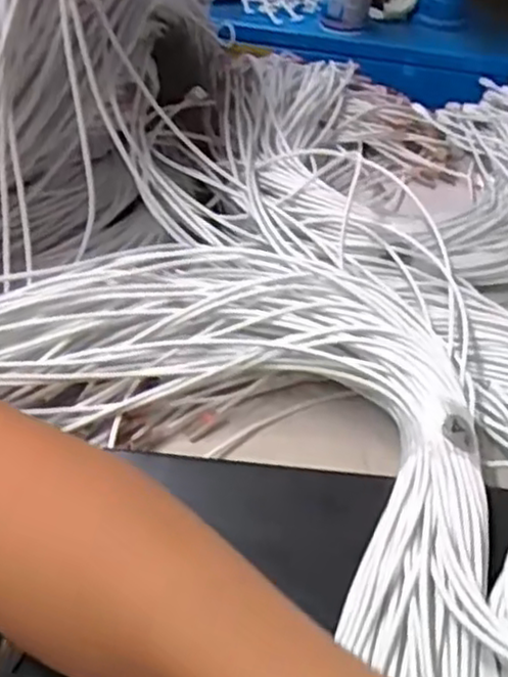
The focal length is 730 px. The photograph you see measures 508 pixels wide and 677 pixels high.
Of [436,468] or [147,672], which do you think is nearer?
[147,672]

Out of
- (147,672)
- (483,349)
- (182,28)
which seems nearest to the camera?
(147,672)

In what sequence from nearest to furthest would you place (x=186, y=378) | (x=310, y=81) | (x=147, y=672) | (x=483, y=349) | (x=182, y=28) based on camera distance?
(x=147, y=672) → (x=186, y=378) → (x=483, y=349) → (x=182, y=28) → (x=310, y=81)

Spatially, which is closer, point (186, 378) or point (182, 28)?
point (186, 378)

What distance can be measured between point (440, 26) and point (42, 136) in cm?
60.6

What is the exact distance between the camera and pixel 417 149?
75.3cm

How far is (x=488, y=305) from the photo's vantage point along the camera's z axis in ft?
1.71

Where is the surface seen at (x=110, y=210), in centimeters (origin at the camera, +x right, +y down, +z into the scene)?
(-11.1, -10.0, 59.1)

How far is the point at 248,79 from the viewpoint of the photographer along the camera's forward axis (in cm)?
68.2

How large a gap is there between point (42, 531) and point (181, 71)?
49.8cm

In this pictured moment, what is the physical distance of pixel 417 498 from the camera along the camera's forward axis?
1.154ft

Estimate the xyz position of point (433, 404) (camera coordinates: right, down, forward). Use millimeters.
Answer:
(101, 37, 399)

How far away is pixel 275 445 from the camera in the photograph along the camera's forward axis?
18.86 inches

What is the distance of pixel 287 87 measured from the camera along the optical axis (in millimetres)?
720

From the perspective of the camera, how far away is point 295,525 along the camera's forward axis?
399mm

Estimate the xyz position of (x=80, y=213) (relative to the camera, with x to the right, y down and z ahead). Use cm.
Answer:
(-12.8, -9.2, 55.9)

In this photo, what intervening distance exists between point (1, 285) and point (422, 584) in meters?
0.32

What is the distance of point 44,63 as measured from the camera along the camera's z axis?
468mm

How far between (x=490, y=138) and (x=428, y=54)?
8.55 inches

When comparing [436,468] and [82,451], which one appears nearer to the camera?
[82,451]

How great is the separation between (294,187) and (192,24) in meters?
0.19

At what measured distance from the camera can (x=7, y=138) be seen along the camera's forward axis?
451 mm

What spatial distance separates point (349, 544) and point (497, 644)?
4.98 inches
